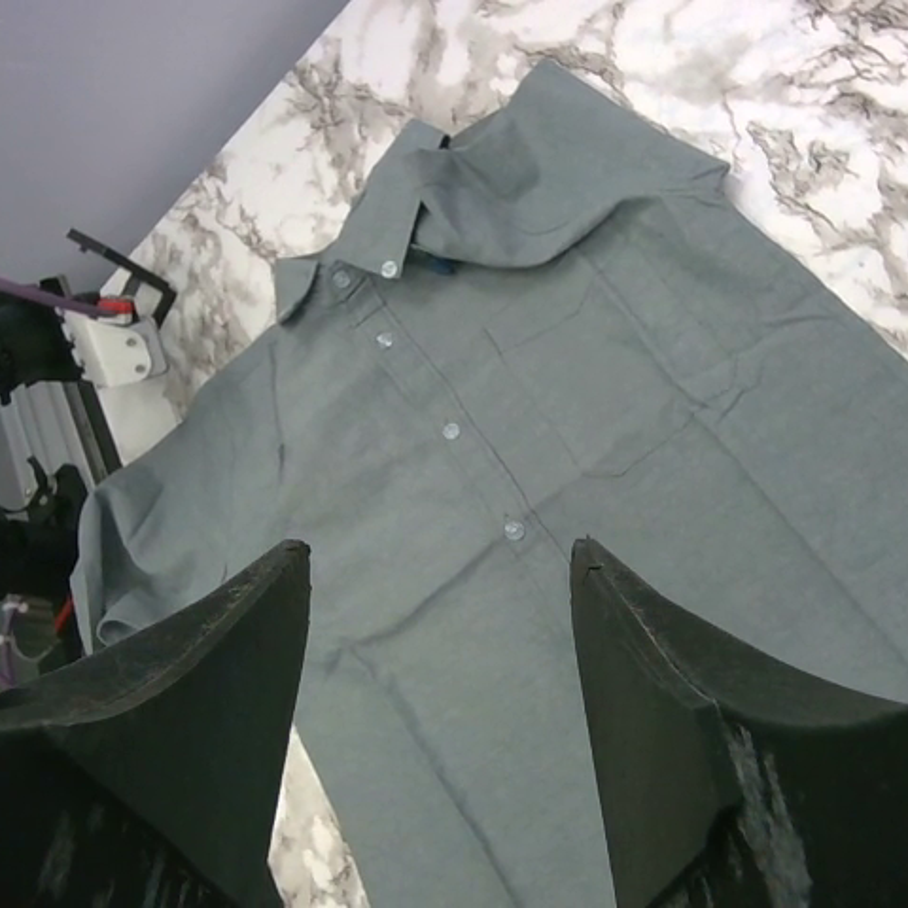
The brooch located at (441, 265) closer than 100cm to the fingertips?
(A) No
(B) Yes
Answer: B
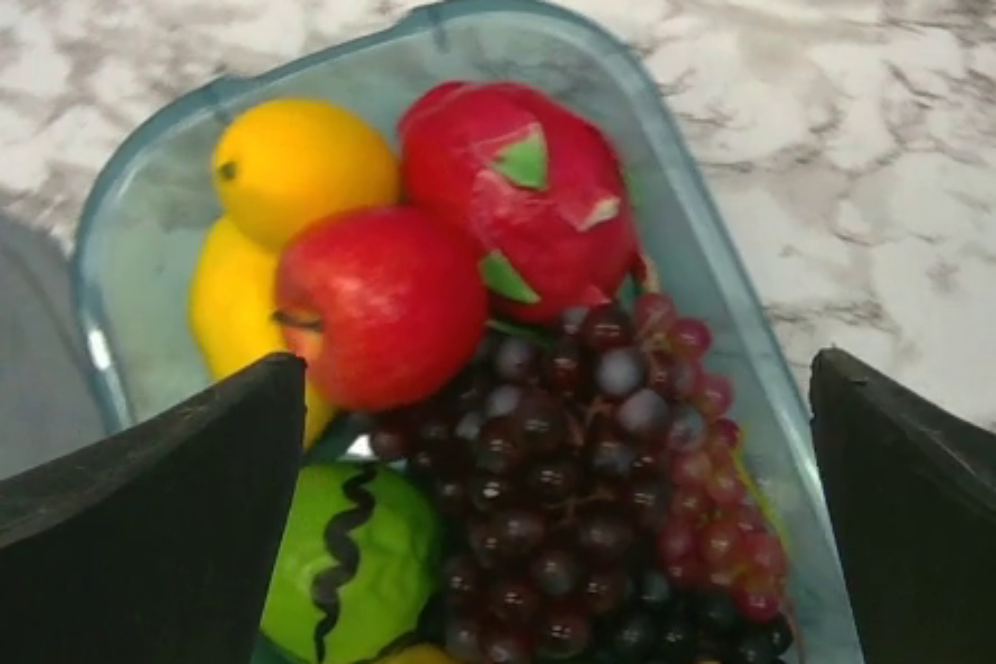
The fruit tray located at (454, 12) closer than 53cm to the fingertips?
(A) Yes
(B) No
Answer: A
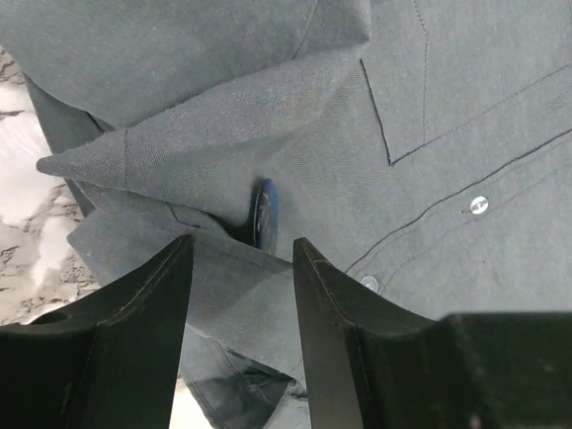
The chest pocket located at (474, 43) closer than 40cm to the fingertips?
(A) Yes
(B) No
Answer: A
